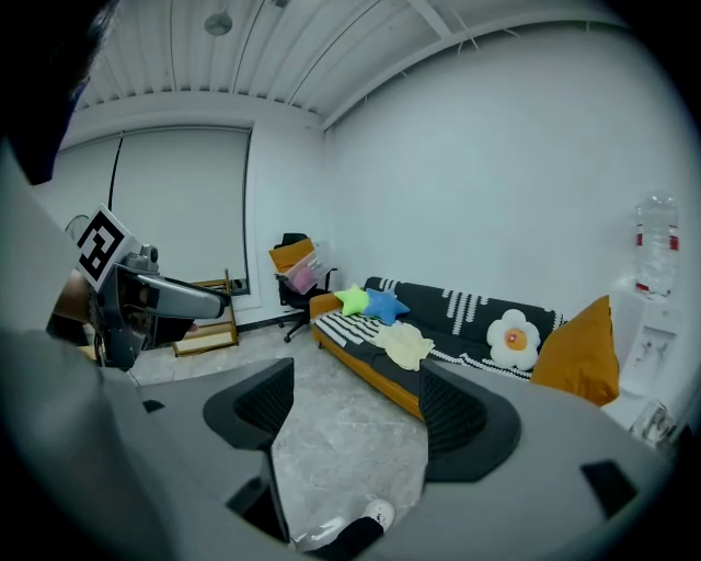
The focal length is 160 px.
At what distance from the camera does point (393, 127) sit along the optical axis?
1.16m

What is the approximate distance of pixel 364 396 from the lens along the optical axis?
955 millimetres

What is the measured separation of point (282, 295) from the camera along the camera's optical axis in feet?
5.27

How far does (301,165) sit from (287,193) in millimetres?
416

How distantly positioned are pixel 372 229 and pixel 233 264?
1.55 m

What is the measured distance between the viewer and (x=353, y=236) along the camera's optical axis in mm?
1815

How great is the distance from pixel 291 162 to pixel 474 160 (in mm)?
1894

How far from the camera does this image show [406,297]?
4.248ft

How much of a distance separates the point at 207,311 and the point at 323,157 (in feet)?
8.05

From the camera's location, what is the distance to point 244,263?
1683mm

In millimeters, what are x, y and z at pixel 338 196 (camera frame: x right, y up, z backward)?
(-166, 1013, -1891)

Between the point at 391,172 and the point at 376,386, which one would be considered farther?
the point at 391,172

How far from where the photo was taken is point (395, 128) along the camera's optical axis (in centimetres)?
114.4

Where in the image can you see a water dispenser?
(654, 262)

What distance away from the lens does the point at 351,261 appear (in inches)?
75.10

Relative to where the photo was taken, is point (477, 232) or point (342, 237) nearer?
point (477, 232)

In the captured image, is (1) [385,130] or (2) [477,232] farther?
(1) [385,130]

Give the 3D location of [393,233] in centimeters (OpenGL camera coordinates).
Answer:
(35.8, 40.2, -139.9)
